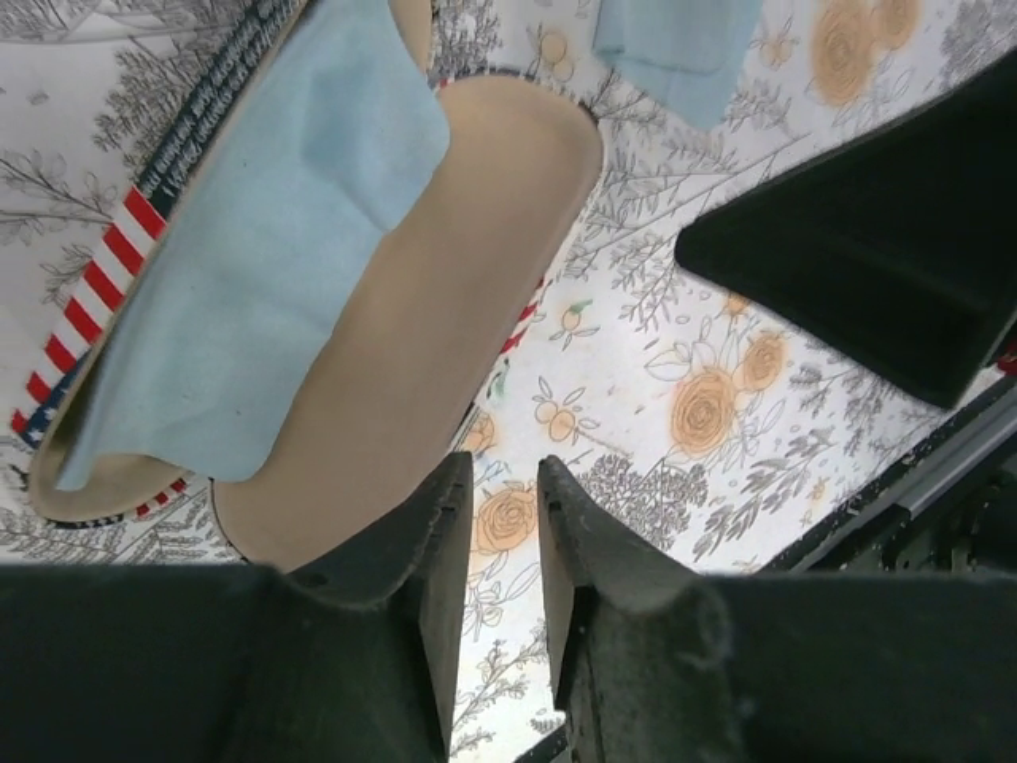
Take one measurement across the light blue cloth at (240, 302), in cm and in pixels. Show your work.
Real span: about 13.3 cm
Edges: (150, 455), (398, 35)
Span in pixels = sqrt((398 - 150)^2 + (455 - 35)^2) = 488 px
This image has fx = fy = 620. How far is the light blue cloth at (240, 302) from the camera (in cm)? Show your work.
Depth = focal length * real span / span in pixels = 620 * 13.3 / 488 = 16.9 cm
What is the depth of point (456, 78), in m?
0.195
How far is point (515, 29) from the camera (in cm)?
20.0
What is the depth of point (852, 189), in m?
0.140
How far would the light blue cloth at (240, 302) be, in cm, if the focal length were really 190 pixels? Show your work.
Depth = focal length * real span / span in pixels = 190 * 13.3 / 488 = 5.2 cm
